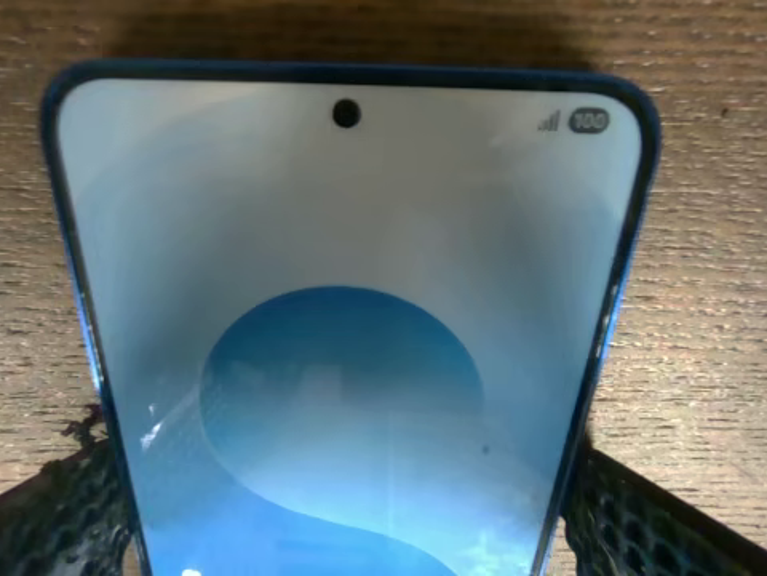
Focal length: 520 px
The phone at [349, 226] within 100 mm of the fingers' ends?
yes
